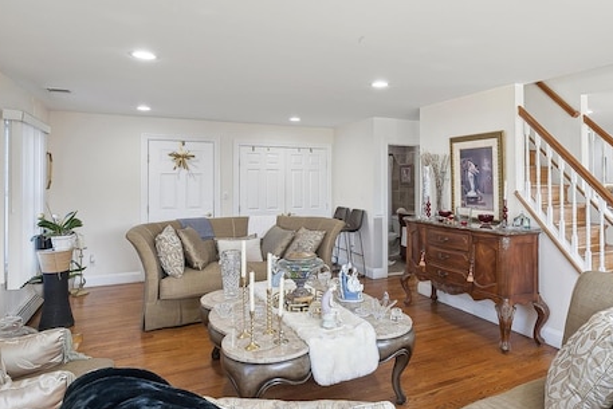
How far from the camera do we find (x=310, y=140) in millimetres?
6531

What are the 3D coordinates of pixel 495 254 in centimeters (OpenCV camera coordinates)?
(157, 41, 317)

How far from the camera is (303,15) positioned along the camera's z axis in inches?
79.0

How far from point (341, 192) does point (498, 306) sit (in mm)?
3539

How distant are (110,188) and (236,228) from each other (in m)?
1.90

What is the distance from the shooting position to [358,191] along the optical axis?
590cm

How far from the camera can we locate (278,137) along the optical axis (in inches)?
249

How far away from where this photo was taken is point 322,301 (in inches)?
95.1

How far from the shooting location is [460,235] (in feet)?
11.4

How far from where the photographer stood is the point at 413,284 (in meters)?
5.09

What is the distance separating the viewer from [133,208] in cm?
570

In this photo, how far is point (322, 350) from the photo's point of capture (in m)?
2.11

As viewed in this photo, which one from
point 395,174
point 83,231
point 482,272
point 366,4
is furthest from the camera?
point 395,174

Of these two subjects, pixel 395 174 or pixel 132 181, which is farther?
pixel 395 174

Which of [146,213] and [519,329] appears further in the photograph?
[146,213]

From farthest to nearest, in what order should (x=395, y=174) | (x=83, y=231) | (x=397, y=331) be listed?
(x=395, y=174) > (x=83, y=231) > (x=397, y=331)

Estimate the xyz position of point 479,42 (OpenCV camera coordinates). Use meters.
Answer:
(1.10, -1.02, 2.32)

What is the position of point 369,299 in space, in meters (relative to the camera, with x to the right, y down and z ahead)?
(0.45, 0.66, 2.80)

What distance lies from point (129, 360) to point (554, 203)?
13.0 ft

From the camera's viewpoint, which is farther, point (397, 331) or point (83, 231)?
point (83, 231)

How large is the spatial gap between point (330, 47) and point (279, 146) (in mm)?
3906

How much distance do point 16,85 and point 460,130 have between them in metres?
4.24

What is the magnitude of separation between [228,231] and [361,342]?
3.15m
